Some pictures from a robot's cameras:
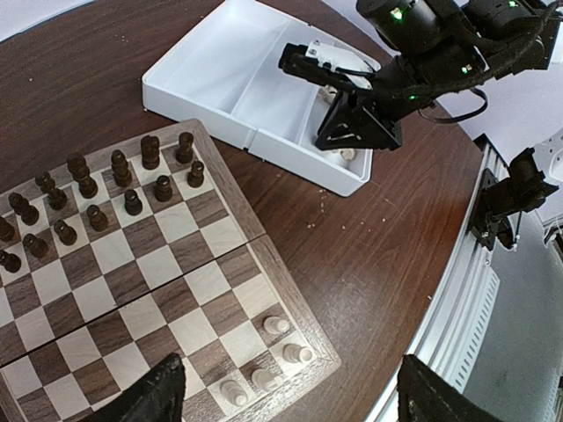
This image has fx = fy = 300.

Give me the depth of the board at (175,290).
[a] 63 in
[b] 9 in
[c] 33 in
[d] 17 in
b
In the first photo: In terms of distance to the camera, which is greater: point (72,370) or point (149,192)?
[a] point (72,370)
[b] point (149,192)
b
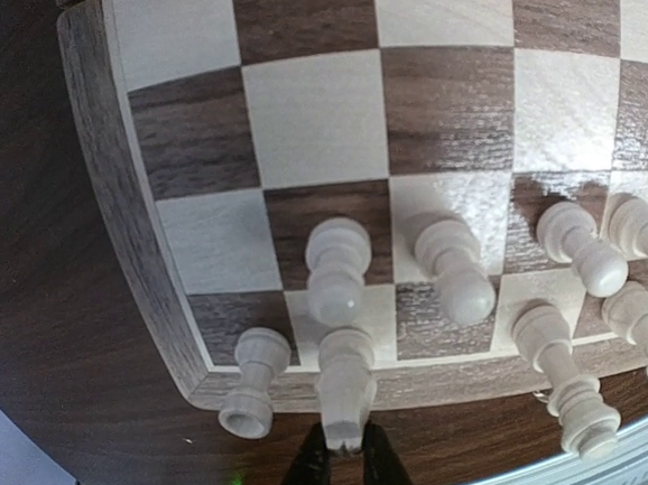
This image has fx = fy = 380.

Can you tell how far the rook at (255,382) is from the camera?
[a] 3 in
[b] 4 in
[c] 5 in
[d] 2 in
b
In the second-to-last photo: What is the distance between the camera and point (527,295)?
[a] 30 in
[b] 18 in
b
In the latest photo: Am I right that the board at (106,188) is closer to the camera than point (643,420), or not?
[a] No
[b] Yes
b
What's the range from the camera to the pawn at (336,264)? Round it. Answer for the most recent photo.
3 in
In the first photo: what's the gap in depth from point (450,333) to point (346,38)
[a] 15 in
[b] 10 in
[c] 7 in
c
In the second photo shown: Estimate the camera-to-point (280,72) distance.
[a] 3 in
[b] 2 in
a
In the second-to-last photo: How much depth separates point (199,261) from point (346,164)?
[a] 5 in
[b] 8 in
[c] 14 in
a
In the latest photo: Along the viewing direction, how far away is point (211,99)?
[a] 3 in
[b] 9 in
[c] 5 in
a
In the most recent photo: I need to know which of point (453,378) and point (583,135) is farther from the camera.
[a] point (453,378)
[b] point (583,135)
a
